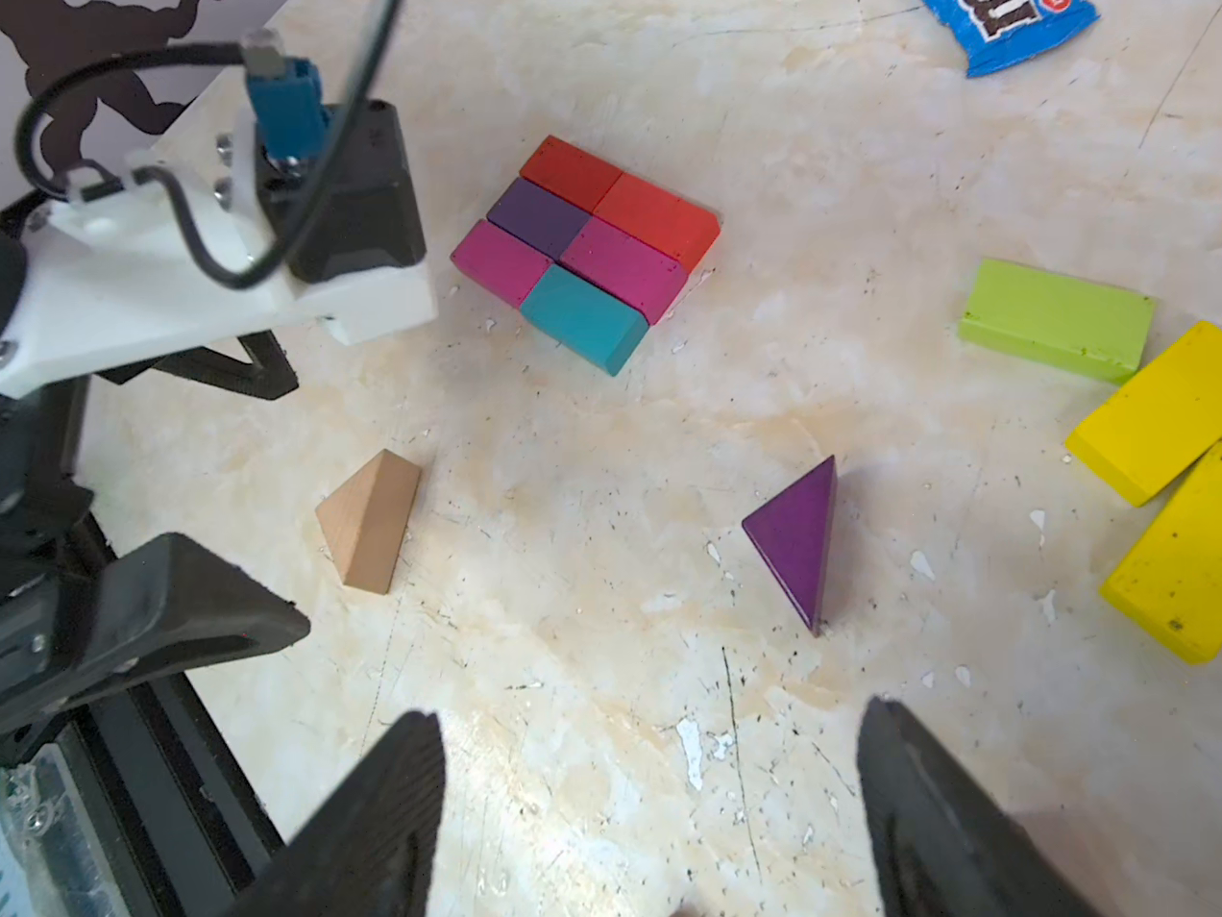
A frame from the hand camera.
| the green block at column 1063, row 321 width estimate | 3.3 cm |
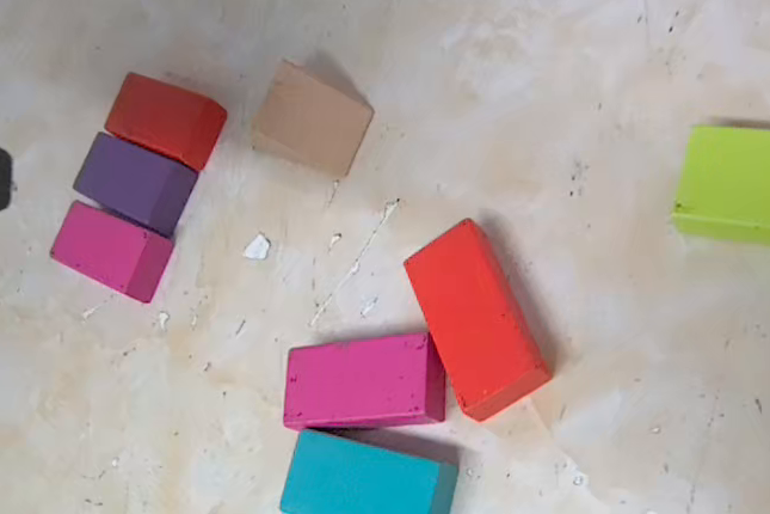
| the magenta block at column 363, row 381 width estimate | 3.0 cm |
